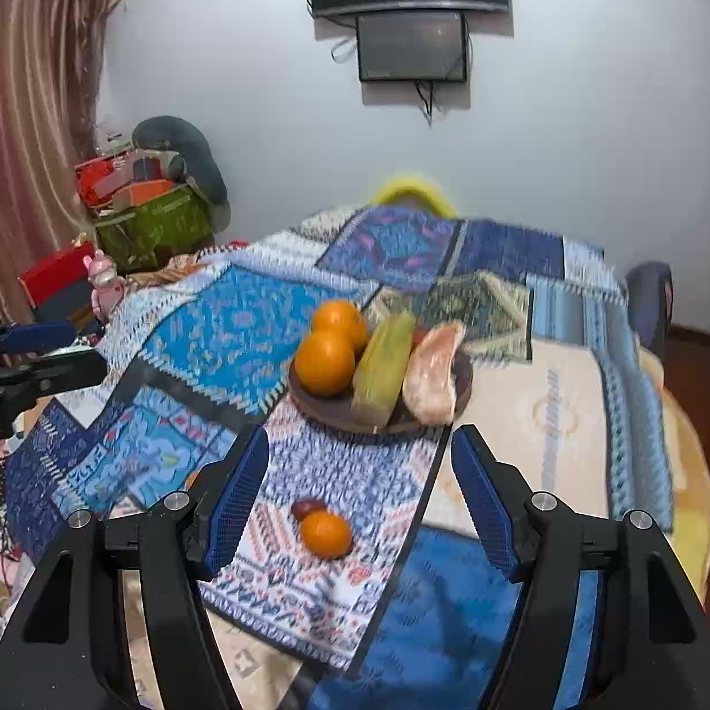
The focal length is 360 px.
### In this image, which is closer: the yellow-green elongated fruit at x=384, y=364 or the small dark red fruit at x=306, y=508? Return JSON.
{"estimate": "small dark red fruit"}

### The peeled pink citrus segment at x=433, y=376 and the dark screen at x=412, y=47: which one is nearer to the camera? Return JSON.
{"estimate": "peeled pink citrus segment"}

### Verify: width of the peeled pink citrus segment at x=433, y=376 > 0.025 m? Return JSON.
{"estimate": true}

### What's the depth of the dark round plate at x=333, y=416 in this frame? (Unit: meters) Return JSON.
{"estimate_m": 0.320}

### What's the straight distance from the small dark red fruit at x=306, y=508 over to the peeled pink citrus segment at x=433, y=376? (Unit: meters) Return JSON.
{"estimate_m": 0.154}

